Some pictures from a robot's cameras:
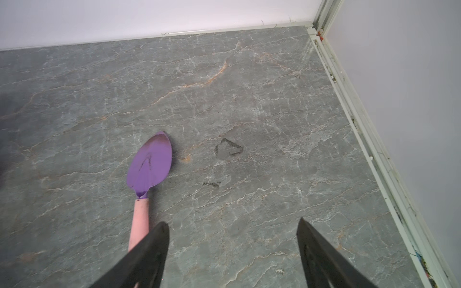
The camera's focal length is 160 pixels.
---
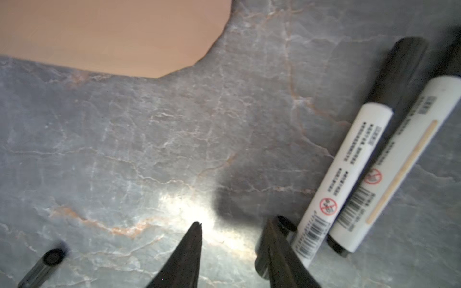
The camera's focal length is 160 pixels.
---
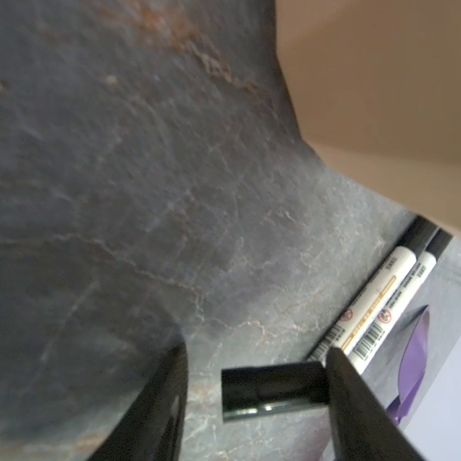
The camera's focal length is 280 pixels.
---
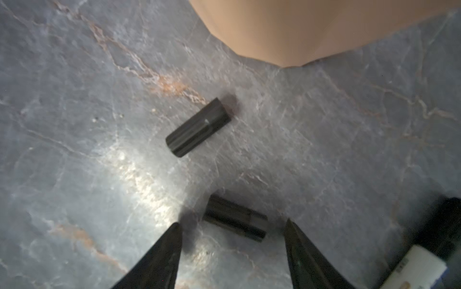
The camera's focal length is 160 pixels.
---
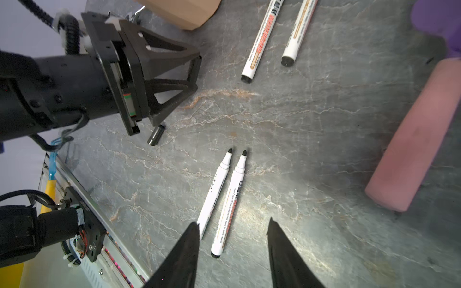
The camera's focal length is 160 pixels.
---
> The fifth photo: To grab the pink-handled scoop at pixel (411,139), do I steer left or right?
right
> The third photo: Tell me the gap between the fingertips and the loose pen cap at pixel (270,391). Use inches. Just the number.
0.4
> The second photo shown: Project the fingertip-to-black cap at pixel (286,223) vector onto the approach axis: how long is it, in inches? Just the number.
0.4
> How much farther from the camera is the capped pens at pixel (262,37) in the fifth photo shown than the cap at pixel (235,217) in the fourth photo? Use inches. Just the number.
3.7
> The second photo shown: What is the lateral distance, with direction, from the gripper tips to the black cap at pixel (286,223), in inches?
right 1.4
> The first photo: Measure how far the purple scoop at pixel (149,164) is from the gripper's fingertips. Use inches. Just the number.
7.6
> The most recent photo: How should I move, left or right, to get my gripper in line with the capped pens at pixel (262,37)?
right
